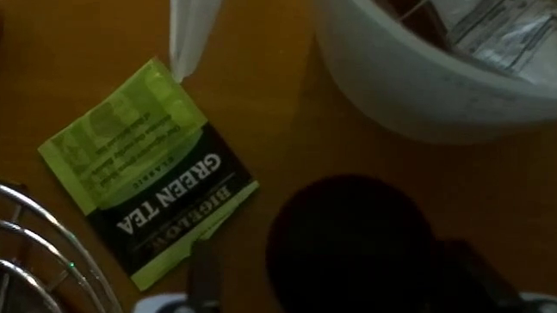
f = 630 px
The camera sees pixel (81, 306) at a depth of 25.5cm.
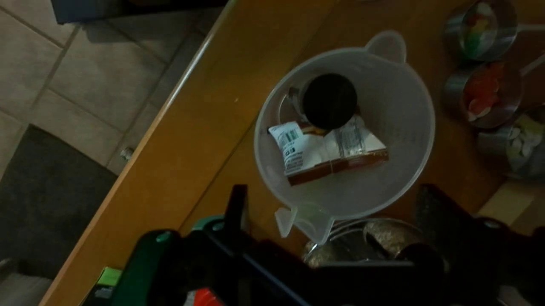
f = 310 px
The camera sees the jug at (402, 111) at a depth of 25.9cm.
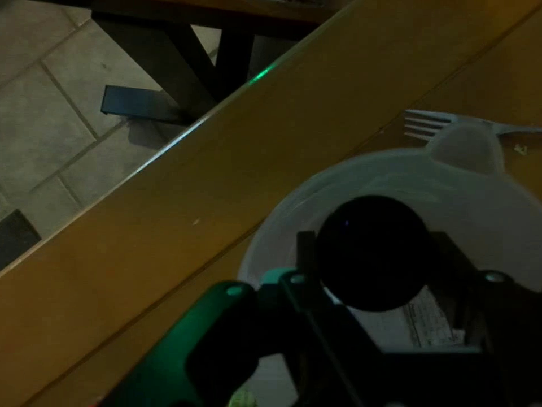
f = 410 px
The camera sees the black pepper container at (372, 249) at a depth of 15.7cm.
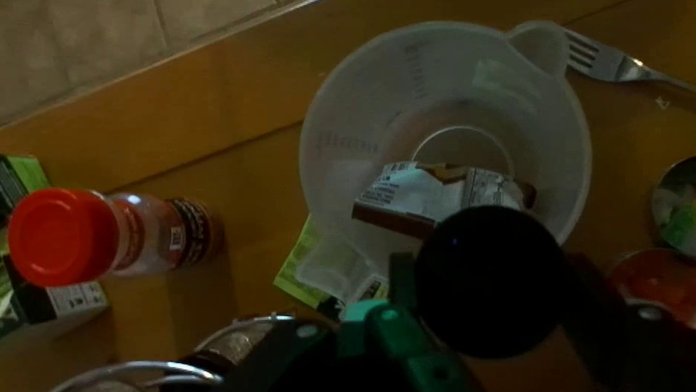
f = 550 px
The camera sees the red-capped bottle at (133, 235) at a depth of 32.1cm.
